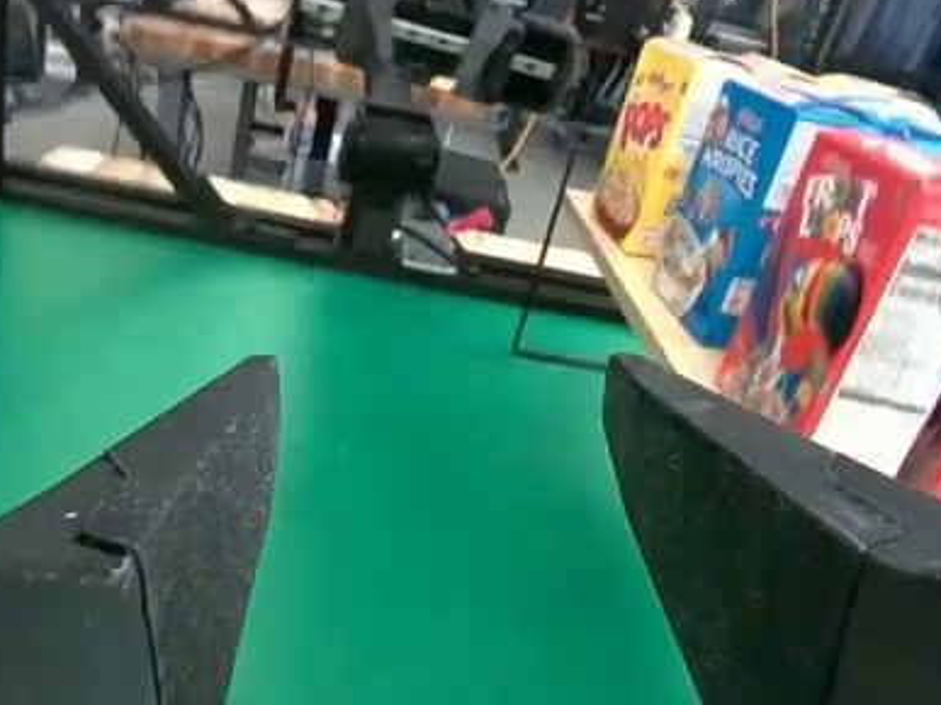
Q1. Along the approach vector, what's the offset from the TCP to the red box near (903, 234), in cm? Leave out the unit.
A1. 14.5

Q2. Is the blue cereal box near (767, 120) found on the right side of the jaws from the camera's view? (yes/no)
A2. Yes

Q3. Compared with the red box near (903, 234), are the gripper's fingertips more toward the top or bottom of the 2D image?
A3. Bottom

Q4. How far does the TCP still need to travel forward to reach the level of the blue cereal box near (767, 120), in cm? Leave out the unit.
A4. 27.8

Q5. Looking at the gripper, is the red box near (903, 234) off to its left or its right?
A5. right

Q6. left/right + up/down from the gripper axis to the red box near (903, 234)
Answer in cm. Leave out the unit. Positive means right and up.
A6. (15.7, -2.5)

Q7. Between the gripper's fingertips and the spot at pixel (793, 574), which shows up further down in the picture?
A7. The spot at pixel (793, 574)

